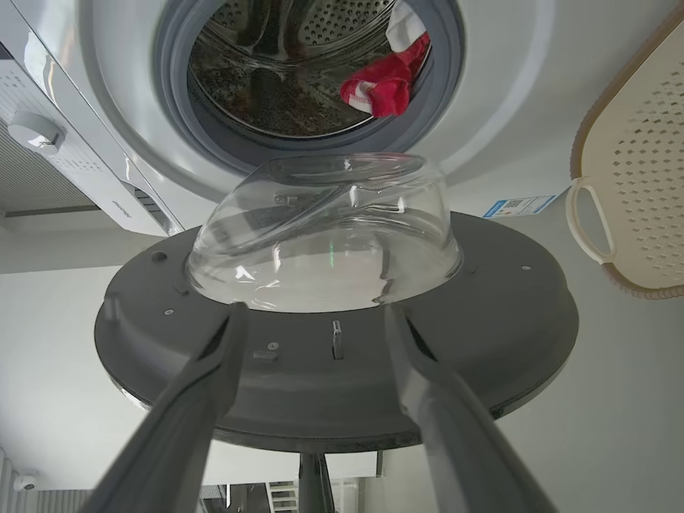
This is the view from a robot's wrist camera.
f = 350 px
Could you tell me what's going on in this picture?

A gripper is at the open door of a white front-loading washing machine, with red and white cloth inside the drum and a cream basket off to the side.

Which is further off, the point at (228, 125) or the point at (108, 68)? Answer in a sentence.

The point at (228, 125) is the farther one.

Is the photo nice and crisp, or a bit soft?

It looks a bit soft, especially on the gripper's fingers close to the camera.

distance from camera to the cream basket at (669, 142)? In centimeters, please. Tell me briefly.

Approximately 43.9 cm.

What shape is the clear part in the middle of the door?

It is a rounded, bowl-like dome.

